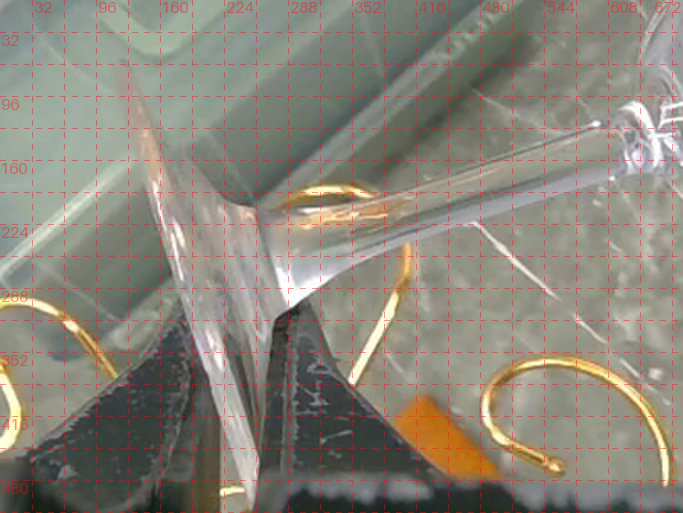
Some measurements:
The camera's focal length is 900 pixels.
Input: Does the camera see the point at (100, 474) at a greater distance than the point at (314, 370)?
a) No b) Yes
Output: a)
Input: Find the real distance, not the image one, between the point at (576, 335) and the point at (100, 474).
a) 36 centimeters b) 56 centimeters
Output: b)
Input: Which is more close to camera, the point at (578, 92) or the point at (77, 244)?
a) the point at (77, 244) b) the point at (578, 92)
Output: a)
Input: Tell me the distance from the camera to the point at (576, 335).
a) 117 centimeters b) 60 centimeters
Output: b)
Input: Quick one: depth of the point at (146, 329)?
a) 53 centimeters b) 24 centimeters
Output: a)
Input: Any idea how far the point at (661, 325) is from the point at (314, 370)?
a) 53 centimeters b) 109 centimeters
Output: a)
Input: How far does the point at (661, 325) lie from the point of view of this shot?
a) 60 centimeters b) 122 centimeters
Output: a)
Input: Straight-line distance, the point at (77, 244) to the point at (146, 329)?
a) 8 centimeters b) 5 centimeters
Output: a)
